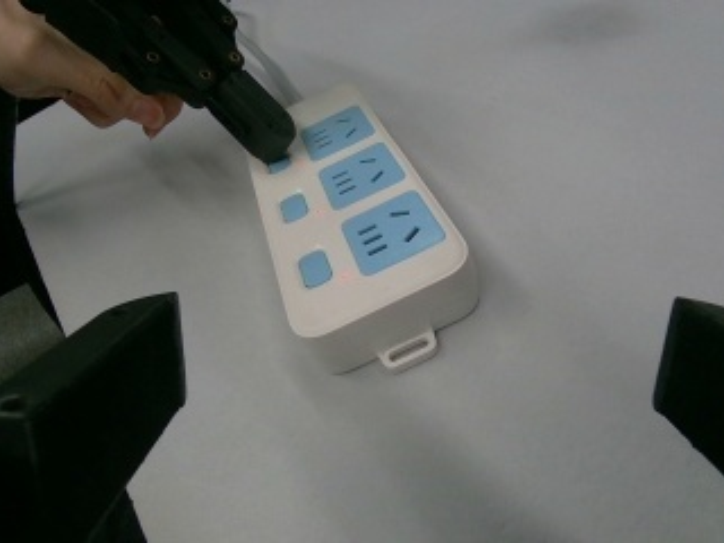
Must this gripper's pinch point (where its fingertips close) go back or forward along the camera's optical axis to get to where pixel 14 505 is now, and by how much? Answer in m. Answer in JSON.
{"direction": "back", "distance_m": 0.054}

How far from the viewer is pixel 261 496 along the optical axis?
169 millimetres

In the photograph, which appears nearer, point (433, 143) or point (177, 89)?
point (177, 89)

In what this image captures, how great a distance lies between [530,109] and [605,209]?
0.08m

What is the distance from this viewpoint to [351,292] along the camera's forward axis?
17.6cm

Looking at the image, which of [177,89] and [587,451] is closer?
[587,451]

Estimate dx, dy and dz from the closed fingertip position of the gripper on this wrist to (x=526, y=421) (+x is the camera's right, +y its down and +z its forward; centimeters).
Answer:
(4.2, 4.2, 4.4)

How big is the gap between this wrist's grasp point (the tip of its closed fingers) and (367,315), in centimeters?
5.7

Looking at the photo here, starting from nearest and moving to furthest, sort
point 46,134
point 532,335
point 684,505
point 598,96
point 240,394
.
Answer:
point 684,505, point 532,335, point 240,394, point 598,96, point 46,134

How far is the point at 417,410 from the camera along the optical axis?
0.560 feet

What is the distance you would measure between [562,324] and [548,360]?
0.050 feet

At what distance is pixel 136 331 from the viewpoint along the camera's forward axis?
0.08 meters

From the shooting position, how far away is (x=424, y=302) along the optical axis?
0.561ft

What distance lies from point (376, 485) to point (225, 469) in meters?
0.06

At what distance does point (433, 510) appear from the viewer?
14.9 centimetres

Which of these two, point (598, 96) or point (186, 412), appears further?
point (598, 96)

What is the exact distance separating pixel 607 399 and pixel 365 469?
0.08 metres

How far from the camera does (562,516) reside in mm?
137

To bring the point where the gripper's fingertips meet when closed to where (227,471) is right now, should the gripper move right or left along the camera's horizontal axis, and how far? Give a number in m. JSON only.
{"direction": "left", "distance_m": 0.059}

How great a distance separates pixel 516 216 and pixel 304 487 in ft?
0.45

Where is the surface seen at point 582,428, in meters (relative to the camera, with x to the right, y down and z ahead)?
(0.068, 0.048, 0.149)

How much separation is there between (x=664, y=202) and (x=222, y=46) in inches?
8.18

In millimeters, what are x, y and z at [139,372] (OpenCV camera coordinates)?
(-35, 16, 78)

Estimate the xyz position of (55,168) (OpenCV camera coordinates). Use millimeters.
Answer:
(-252, -85, 404)

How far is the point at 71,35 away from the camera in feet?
0.70

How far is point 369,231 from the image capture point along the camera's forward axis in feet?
0.63

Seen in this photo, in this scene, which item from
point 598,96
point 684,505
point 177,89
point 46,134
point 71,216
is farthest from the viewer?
point 46,134
